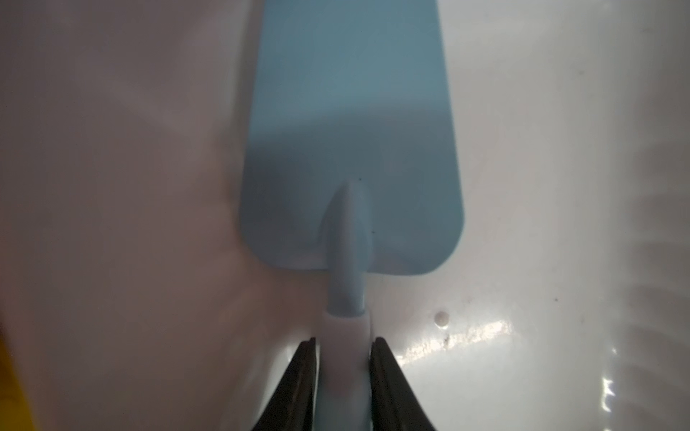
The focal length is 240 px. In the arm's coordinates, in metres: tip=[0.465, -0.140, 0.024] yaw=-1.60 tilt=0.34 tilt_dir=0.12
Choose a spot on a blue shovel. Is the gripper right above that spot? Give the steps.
Blue shovel: at (351, 149)
Spot straight below the gripper: (342, 350)
Gap right in the picture ≈ 0.004 m
Gap up in the picture ≈ 0.073 m
Picture right, in the arm's axes = (cos(yaw), sin(yaw)) = (cos(-1.60), sin(-1.60)) = (-0.029, -1.000)
Picture up, in the arm's axes = (-sin(yaw), cos(yaw)) = (1.000, -0.029)
Move = gap right * picture right + gap up * picture up = 0.004 * (-0.029, -1.000) + 0.073 * (1.000, -0.029) = (0.073, -0.006) m
Target = tip + move = (0.465, -0.140) + (0.073, -0.006) = (0.538, -0.146) m
Distance to move = sqrt(0.073^2 + (-0.006)^2) = 0.073 m
Lined up (within 0.02 m)? 0.073 >= 0.02, so no
